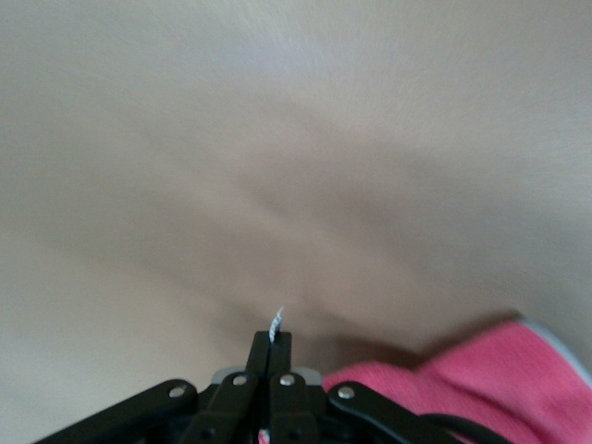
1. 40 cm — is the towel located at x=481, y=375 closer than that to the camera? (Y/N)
Y.
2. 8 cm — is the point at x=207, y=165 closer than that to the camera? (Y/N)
N.
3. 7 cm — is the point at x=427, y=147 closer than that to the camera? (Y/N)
N.
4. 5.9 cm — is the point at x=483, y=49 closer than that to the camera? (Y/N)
N.
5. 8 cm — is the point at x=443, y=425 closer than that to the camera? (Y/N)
N.
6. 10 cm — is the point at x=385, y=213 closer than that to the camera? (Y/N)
N.
